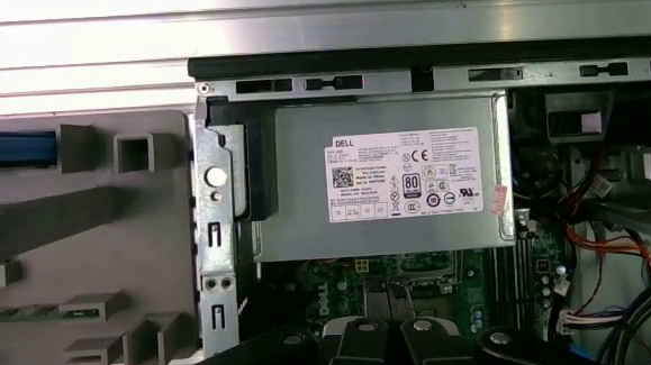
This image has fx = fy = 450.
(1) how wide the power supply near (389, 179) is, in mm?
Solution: 75 millimetres
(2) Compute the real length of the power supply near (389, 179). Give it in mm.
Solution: 116 millimetres
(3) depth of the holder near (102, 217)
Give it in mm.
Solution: 356 millimetres
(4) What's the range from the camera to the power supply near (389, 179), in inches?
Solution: 8.7 inches
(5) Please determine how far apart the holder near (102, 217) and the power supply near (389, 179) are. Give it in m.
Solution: 0.264 metres
